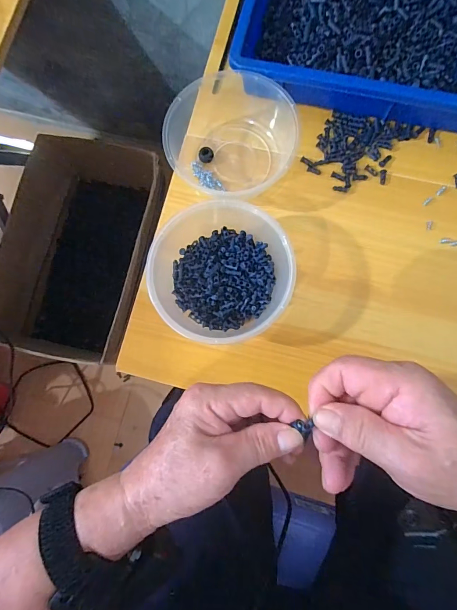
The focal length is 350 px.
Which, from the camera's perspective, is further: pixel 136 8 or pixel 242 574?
pixel 136 8

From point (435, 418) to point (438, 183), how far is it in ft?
1.024

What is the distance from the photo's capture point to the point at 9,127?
1.068 m

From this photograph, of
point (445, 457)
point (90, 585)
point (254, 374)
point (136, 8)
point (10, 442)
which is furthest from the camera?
point (10, 442)

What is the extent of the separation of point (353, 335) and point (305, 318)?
2.11 inches

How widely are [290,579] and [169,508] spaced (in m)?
0.281

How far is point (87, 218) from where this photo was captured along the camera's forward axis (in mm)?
963

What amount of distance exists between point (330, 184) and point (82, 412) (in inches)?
32.66

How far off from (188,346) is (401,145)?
1.105 feet

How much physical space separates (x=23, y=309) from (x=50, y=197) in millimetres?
287

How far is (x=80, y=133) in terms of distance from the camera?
3.499 ft

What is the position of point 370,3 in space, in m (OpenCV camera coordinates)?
(0.166, -0.354, 0.409)

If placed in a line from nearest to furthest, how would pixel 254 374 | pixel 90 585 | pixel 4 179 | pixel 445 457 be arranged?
1. pixel 445 457
2. pixel 90 585
3. pixel 254 374
4. pixel 4 179

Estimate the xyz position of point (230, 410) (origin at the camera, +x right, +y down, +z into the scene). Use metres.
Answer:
(0.002, 0.070, 0.231)

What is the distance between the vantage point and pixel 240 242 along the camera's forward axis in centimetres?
38.1

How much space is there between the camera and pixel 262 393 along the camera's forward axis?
0.776 feet

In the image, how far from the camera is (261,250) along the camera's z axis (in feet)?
1.241

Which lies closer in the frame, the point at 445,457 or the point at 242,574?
the point at 445,457

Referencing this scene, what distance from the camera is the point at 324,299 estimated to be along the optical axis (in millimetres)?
386

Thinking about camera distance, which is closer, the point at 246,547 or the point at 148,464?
the point at 148,464

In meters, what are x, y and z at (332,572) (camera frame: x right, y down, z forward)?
(0.121, 0.311, 0.406)

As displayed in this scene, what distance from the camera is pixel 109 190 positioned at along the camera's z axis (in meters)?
0.974

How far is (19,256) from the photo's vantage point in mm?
840
